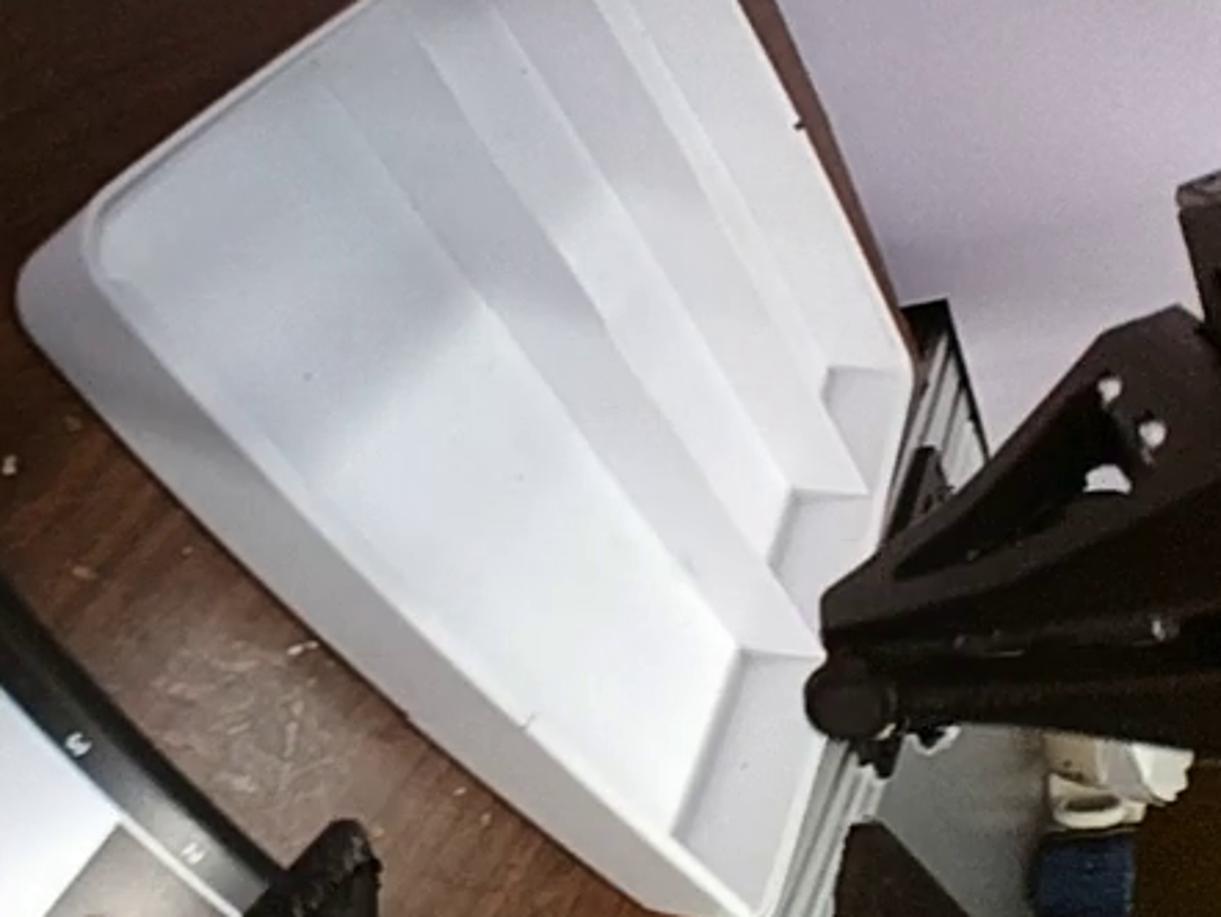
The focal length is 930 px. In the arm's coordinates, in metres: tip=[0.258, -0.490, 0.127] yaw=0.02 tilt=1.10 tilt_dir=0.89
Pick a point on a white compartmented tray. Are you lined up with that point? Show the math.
White compartmented tray: at (493, 319)
Going straight down, the gripper lands at: (189, 777)
Offset right in the image ≈ 0.083 m
Offset up in the image ≈ 0.121 m
Image right, in the arm's axes = (cos(yaw), sin(yaw)) = (cos(0.02), sin(0.02)) = (1.000, 0.020)
Image up, in the arm's axes = (-sin(yaw), cos(yaw)) = (-0.020, 1.000)
Move = offset right × image right + offset up × image up = 0.083 × (1.000, 0.020) + 0.121 × (-0.020, 1.000) = (0.081, 0.123) m
Target = tip + move = (0.258, -0.490) + (0.081, 0.123) = (0.339, -0.367) m
Distance to move = √(0.081² + 0.123²) = 0.147 m
Lined up (within 0.02 m)? 0.147 ≥ 0.02, so no
